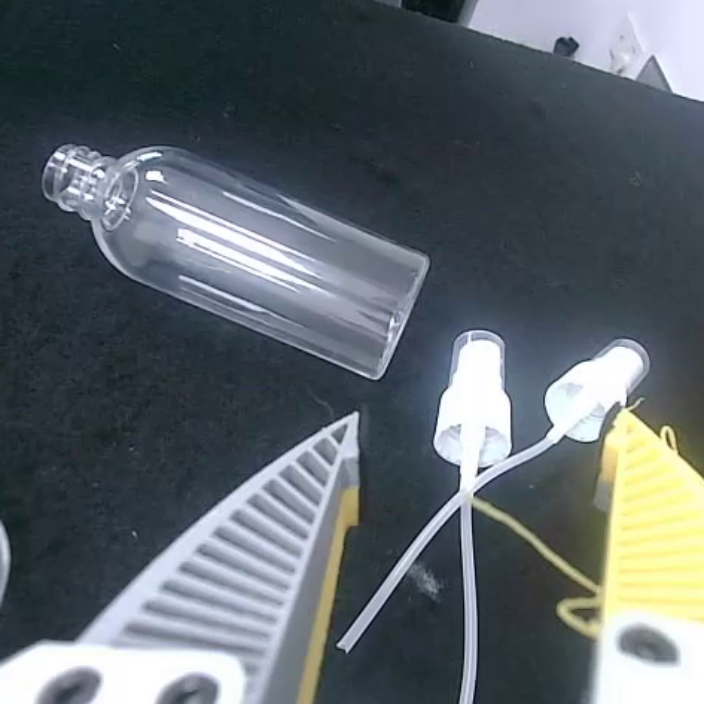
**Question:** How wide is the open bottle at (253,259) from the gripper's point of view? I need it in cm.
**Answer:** 4.4

